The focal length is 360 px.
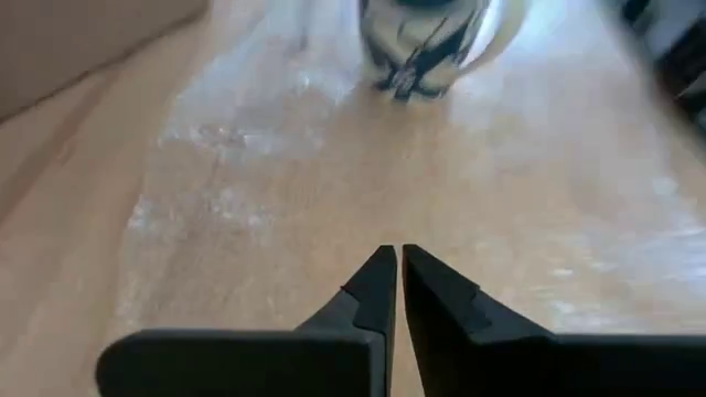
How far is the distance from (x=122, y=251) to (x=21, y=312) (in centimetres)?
4.6

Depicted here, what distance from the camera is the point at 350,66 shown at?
28.2 cm

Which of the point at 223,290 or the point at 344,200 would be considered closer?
the point at 223,290

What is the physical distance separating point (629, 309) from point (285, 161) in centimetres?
20.1

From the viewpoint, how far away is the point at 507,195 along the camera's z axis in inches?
8.39

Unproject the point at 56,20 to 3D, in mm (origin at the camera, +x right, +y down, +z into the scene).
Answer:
(-208, -126, 246)

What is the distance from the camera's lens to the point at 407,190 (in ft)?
0.697

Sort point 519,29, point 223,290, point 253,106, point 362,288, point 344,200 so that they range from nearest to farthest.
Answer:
point 362,288 → point 223,290 → point 344,200 → point 253,106 → point 519,29

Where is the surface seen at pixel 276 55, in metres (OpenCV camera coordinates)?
(-0.064, -0.118, 0.287)

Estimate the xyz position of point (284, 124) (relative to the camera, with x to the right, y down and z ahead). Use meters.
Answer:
(-0.049, -0.053, 0.241)

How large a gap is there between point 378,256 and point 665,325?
167 millimetres

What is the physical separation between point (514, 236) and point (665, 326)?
0.078m

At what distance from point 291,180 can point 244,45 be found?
0.151 m

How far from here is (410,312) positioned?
0.294 feet

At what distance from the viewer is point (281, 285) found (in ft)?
0.574

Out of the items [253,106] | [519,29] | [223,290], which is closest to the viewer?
[223,290]

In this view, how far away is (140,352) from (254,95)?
245 mm

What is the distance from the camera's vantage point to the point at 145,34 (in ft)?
0.912

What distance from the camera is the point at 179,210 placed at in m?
0.198

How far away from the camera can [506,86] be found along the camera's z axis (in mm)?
276

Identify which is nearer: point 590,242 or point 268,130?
point 590,242

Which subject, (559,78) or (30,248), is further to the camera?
(559,78)

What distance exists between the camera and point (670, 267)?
0.188m
